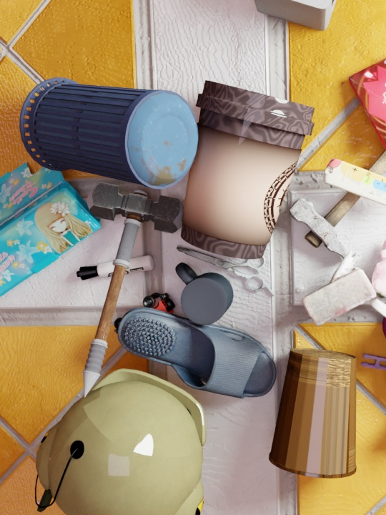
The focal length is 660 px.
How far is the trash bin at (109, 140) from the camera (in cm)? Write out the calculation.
Edge pixels: (20, 122), (197, 144)
Actual size parallel to the image plane ≈ 25.2 cm
Apparent size = √((197 − 20)² + (144 − 122)²) = 178 px
Depth = focal length × actual size ÷ apparent size = 660 × 25.2 ÷ 178 = 93.4 cm
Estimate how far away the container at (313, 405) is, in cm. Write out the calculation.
Edge pixels: (313, 349), (313, 477)
Actual size parallel to the image plane ≈ 19.4 cm
Apparent size = 477 − 349 = 128 px
Depth = focal length × actual size ÷ apparent size = 660 × 19.4 ÷ 128 = 100.0 cm
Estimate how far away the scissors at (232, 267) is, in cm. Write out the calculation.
Edge pixels: (176, 247), (263, 265)
Actual size parallel to the image plane ≈ 14.0 cm
Apparent size = √((263 − 176)² + (265 − 247)²) = 89 px
Depth = focal length × actual size ÷ apparent size = 660 × 14.0 ÷ 89 = 103.8 cm
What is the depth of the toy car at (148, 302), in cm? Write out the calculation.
Edge pixels: (113, 322), (173, 302)
Actual size parallel to the image plane ≈ 10.1 cm
Apparent size = √((173 − 113)² + (322 − 302)²) = 63 px
Depth = focal length × actual size ÷ apparent size = 660 × 10.1 ÷ 63 = 105.8 cm
